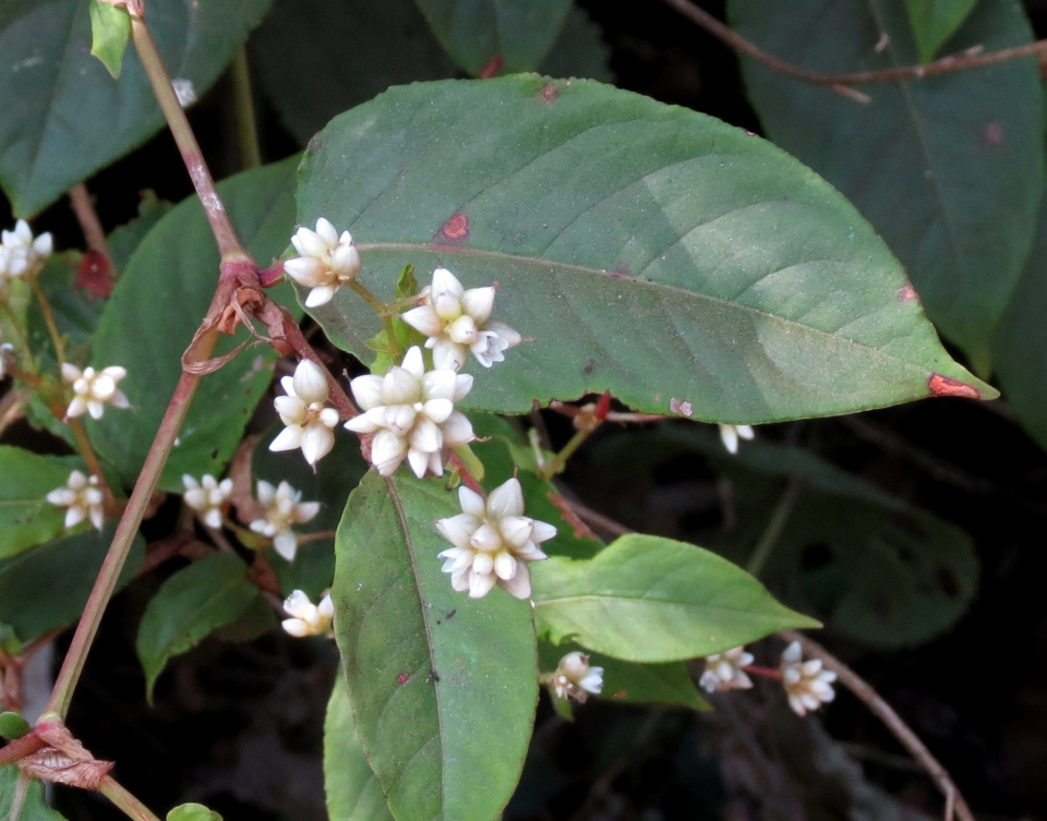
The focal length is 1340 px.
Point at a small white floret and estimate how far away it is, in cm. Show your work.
Pixel: (460, 323)
Endpoints: (421, 293), (504, 357)
Apparent span = sqrt((504 - 421)^2 + (357 - 293)^2) = 105 px
Real span ≈ 1.1 cm
Depth = focal length * real span / apparent span = 1340 * 1.1 / 105 = 14.0 cm
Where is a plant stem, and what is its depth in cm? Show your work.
Pixel: (185, 141)
Endpoints: (133, 14), (233, 254)
Apparent span = sqrt((233 - 133)^2 + (254 - 14)^2) = 260 px
Real span ≈ 3.3 cm
Depth = focal length * real span / apparent span = 1340 * 3.3 / 260 = 17.0 cm
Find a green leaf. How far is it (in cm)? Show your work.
Pixel: (625, 251)
Endpoints: (309, 153), (990, 393)
Apparent span = sqrt((990 - 309)^2 + (393 - 153)^2) = 722 px
Real span ≈ 8.8 cm
Depth = focal length * real span / apparent span = 1340 * 8.8 / 722 = 16.3 cm
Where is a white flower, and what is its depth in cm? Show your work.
Pixel: (411, 414)
Endpoints: (371, 441), (471, 378)
Apparent span = sqrt((471 - 371)^2 + (441 - 378)^2) = 118 px
Real span ≈ 1.3 cm
Depth = focal length * real span / apparent span = 1340 * 1.3 / 118 = 14.8 cm
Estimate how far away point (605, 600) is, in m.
0.171
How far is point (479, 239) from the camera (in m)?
0.166
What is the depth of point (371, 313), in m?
0.163
